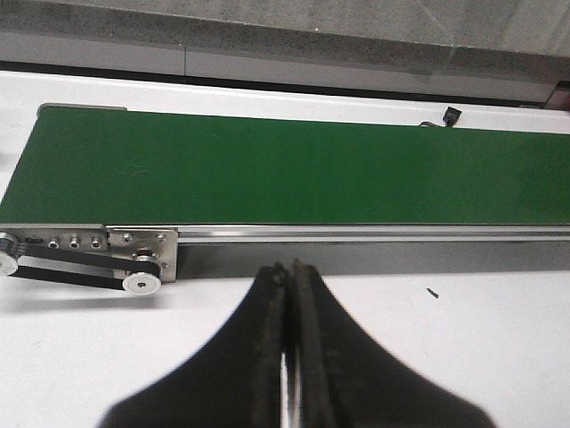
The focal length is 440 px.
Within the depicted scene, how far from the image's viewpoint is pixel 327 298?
9.7cm

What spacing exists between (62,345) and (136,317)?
0.054 meters

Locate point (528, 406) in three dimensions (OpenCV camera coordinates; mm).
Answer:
(195, 154, 360)

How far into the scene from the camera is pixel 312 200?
1.263 feet

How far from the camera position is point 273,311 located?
0.302 ft

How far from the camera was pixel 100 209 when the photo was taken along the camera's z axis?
338 mm

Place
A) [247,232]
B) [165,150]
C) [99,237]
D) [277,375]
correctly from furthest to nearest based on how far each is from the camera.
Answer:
[165,150] → [247,232] → [99,237] → [277,375]

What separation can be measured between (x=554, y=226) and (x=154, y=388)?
1.455 feet

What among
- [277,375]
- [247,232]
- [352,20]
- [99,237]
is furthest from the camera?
[352,20]

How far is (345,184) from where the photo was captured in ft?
1.331

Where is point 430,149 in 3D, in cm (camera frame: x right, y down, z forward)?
(15.5, -6.8, 46.5)

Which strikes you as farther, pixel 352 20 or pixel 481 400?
pixel 352 20

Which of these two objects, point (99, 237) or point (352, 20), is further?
point (352, 20)

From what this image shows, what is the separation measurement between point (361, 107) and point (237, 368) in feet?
2.008

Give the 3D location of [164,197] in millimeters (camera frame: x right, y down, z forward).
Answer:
(-98, -14, 358)

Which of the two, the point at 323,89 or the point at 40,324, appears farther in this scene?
the point at 323,89

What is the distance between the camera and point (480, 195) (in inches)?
16.71

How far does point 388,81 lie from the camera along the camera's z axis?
656mm

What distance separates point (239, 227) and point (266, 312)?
262mm

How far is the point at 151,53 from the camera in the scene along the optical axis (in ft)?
1.884

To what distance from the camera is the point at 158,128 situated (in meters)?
0.418

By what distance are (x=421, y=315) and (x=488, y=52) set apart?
428 millimetres

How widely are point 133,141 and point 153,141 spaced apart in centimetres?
1.7
